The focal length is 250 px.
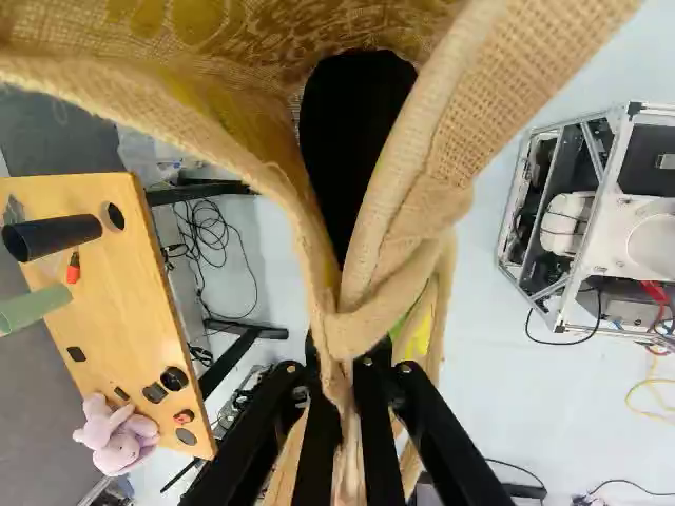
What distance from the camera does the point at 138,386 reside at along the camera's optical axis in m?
0.90

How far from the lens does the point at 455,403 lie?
1492 mm

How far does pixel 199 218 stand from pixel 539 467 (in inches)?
101.19

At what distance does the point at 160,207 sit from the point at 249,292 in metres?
0.67

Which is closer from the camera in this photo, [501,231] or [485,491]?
[485,491]

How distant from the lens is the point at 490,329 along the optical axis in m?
1.28

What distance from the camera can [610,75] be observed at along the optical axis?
0.84 meters

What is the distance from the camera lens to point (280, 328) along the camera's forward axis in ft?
5.21

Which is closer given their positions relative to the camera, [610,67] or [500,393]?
[610,67]

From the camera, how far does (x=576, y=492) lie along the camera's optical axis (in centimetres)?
154.1

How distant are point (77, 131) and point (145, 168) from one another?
0.772 ft

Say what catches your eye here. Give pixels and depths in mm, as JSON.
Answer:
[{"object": "tabletop", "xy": [111, 296], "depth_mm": 766}]

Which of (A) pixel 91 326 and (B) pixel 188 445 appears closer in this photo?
(A) pixel 91 326

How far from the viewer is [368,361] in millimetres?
130

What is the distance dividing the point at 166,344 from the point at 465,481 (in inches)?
37.49

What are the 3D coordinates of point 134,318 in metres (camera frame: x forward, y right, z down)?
(0.776, -0.663, 0.178)

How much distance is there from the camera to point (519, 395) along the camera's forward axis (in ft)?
4.52

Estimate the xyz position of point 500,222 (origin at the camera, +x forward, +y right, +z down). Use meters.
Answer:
(1.095, 0.671, -0.171)
